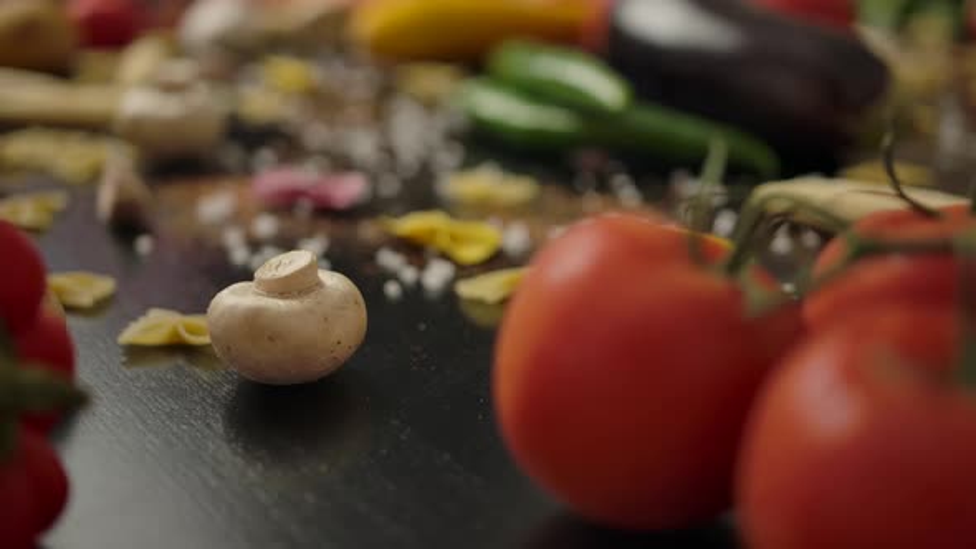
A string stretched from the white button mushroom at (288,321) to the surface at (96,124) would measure twenty-five centimetres.
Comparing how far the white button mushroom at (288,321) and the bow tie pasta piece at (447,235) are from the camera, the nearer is the white button mushroom.
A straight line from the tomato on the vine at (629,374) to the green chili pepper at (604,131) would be thirty-two centimetres long.
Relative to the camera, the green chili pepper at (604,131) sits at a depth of sixty-five centimetres.
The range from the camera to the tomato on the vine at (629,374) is thirty-five centimetres.
